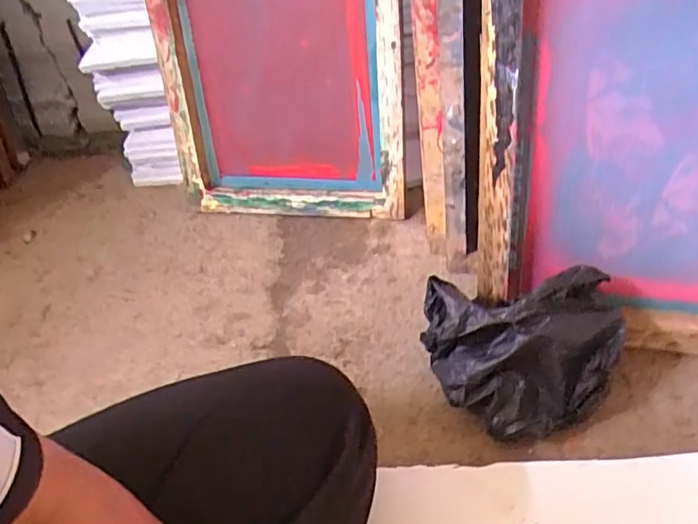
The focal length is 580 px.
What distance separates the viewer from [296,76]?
2.816 feet

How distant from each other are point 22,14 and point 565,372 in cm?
99.6

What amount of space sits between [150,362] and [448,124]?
459 millimetres

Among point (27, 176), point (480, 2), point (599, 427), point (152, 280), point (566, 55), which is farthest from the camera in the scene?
point (27, 176)

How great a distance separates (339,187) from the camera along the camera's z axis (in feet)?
2.906

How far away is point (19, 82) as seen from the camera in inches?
41.50

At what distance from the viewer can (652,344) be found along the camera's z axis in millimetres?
642

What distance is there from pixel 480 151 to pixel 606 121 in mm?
136

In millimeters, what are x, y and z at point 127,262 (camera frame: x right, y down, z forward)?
(-322, 1, 878)

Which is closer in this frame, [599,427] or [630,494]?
[630,494]

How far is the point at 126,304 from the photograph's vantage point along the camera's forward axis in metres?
0.823

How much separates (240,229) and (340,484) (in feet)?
1.696

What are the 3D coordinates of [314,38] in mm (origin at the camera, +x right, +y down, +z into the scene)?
(-44, -298, 782)

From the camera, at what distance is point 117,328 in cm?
79.7

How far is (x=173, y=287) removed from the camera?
2.747ft

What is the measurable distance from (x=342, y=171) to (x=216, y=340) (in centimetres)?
33.5

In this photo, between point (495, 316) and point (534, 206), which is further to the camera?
point (534, 206)

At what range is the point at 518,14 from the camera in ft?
1.595

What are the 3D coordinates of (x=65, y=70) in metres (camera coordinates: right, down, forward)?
(-0.487, -0.329, 1.040)

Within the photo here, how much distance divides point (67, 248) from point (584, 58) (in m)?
0.755

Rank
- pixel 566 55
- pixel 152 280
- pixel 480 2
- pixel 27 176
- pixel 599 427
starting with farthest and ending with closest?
pixel 27 176 → pixel 152 280 → pixel 599 427 → pixel 566 55 → pixel 480 2

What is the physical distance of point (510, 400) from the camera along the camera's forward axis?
0.598 meters
